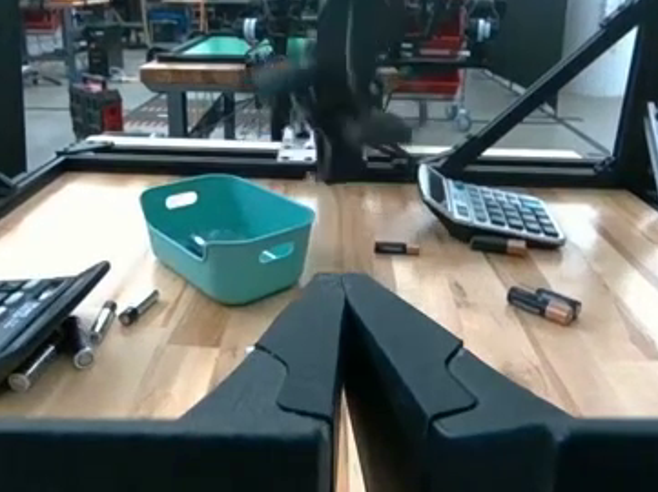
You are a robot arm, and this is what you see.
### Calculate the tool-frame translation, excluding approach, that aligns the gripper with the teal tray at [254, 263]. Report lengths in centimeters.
4.1 centimeters to the left, 14.8 centimeters down

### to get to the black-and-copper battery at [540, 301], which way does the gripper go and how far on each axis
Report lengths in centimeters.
18.0 centimeters to the right, 17.5 centimeters down, 30.5 centimeters forward

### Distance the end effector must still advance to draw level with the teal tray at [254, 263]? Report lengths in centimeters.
31.7 centimeters

